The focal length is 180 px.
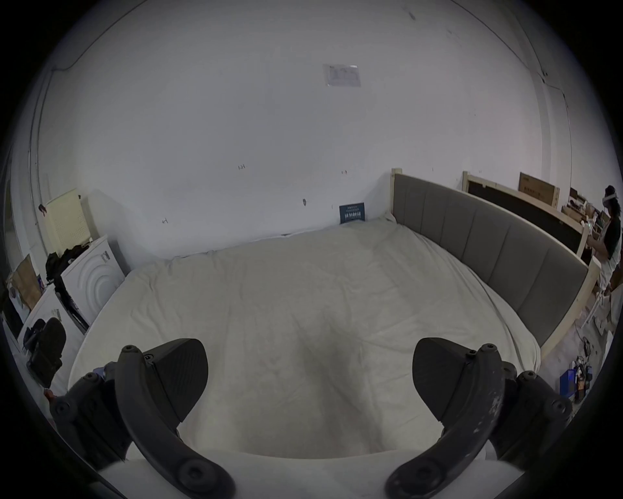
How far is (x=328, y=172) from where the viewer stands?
106.2 cm

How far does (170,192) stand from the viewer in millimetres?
927

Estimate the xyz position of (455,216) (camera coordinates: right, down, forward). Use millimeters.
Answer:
(592, -138, 601)

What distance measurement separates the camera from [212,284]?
755 millimetres

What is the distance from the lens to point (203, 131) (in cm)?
80.9

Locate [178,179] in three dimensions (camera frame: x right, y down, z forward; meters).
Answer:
(-0.831, -0.440, 0.905)

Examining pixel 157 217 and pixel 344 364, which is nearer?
pixel 344 364

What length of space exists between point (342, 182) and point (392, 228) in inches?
16.57

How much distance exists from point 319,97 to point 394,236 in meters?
0.906

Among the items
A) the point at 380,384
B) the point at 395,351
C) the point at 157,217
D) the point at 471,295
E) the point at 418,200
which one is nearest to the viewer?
the point at 380,384

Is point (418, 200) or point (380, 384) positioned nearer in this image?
point (380, 384)

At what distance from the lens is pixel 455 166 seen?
114.1 centimetres

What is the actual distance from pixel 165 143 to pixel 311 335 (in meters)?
1.309

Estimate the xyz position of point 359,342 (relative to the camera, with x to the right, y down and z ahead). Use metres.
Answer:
(0.131, 0.253, 0.455)

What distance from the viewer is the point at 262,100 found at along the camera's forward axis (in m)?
0.794

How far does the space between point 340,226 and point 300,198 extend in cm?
30.6

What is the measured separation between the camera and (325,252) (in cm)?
88.6

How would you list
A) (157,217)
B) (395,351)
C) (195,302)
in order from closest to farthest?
(395,351), (195,302), (157,217)

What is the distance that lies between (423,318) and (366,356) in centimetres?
21.8

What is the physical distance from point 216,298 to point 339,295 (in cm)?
48.5

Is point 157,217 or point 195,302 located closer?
point 195,302

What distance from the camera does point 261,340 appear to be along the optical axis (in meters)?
0.494

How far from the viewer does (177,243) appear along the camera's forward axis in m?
1.081
